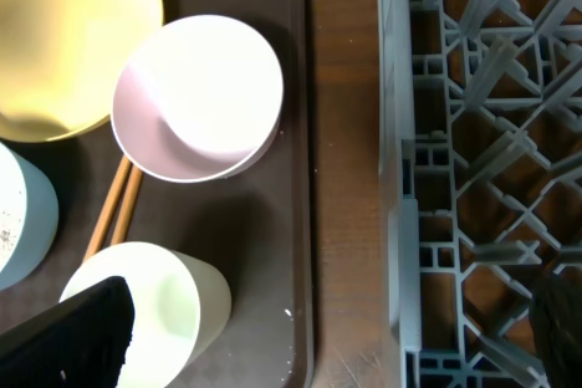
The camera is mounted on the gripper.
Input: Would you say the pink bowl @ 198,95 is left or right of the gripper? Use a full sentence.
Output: In this image, the pink bowl @ 198,95 sits on the gripper's left.
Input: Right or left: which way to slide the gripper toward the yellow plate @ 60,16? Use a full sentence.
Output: Horizontally, the yellow plate @ 60,16 is offset from the gripper to the left.
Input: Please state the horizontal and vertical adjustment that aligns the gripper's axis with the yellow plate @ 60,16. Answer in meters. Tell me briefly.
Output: Go 0.230 meters left and 0.042 meters up.
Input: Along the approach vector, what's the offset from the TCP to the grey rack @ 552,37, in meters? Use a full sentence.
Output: In the pointing direction, the distance still to close between the jaws and the grey rack @ 552,37 is 0.222 meters.
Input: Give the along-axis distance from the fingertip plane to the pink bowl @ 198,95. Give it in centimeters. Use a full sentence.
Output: Along where the gripper points, the separation between its tips and the pink bowl @ 198,95 is 22.7 centimeters.
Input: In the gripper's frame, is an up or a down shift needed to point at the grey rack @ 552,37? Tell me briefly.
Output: Go up.
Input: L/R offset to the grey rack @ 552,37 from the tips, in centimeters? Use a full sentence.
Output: The sideways correction needed to align the end effector with the grey rack @ 552,37 is 16.0 centimeters right.
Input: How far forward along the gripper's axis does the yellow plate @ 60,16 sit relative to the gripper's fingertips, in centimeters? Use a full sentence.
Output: Depth-wise, along the approach, the yellow plate @ 60,16 lies in front of the fingers by 29.4 centimeters.
